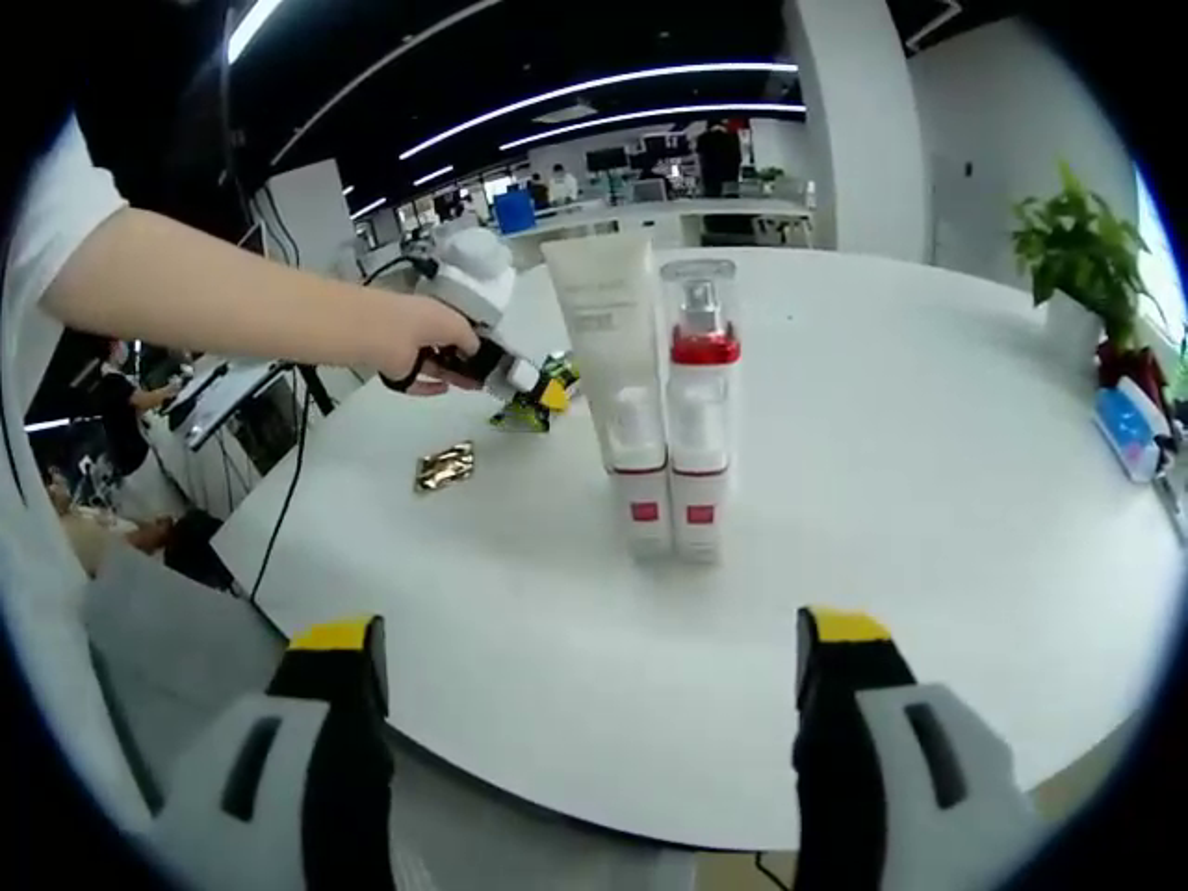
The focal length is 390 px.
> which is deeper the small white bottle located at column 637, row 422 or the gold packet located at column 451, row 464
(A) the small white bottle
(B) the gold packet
B
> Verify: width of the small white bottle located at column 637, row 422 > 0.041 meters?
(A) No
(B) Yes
A
